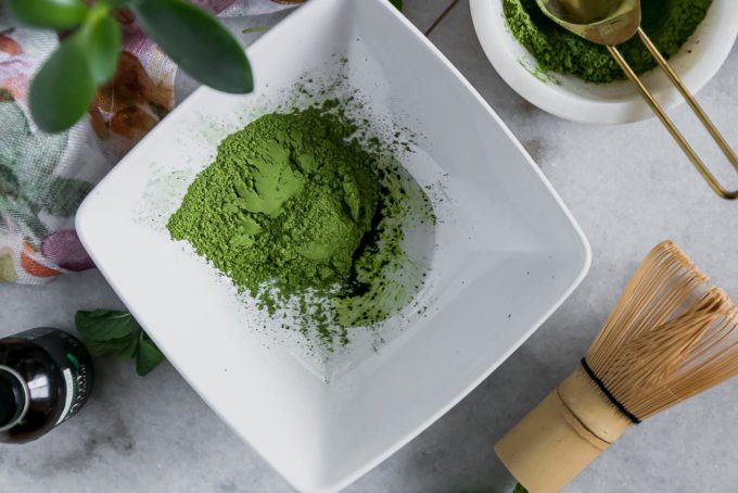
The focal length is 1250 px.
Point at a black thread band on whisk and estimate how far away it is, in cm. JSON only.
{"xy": [609, 393], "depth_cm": 51.8}
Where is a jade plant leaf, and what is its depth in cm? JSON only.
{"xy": [62, 88], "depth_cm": 37.7}
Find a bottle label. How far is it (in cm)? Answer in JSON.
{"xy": [67, 365], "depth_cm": 53.2}
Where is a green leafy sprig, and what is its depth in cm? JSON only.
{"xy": [117, 338], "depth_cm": 53.8}
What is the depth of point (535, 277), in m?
0.506
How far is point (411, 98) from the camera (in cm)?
51.3
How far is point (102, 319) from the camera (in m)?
0.538
